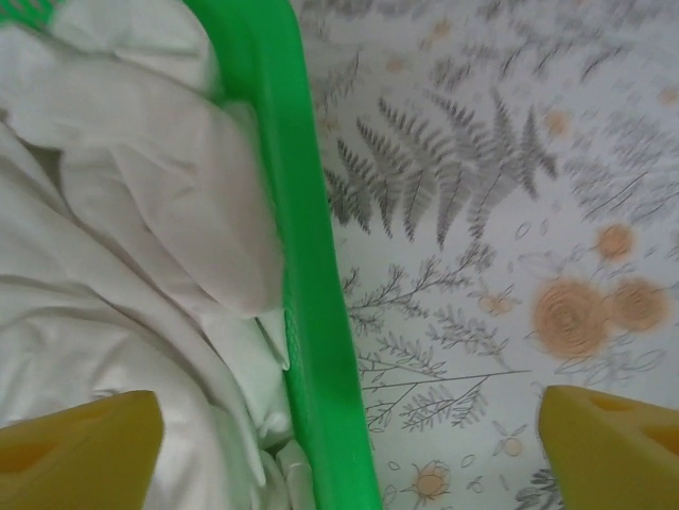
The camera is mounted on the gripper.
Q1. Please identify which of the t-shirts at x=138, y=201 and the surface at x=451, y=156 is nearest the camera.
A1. t-shirts at x=138, y=201

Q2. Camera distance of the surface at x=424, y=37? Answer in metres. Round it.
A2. 0.27

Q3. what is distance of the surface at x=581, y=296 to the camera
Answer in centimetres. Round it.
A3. 24

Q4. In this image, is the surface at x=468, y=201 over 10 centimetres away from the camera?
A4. Yes

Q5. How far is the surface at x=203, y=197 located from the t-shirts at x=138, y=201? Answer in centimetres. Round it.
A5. 4

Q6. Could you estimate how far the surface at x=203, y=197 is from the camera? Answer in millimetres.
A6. 177

